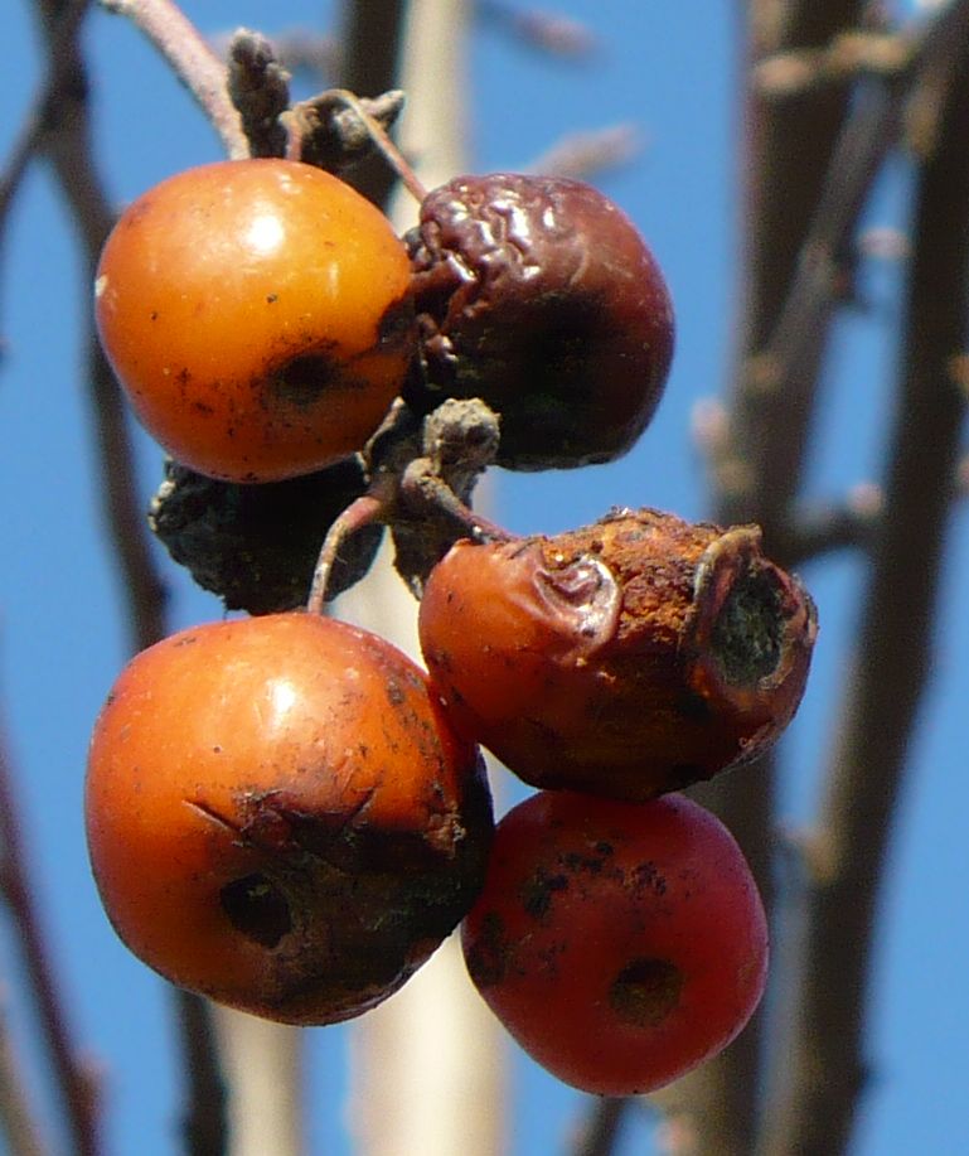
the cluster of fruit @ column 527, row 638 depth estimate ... 125 mm
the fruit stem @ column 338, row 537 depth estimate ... 131 mm
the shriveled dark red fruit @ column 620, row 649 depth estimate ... 124 mm
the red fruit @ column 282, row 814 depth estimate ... 123 mm
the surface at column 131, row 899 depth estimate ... 127 mm
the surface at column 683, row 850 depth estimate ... 131 mm
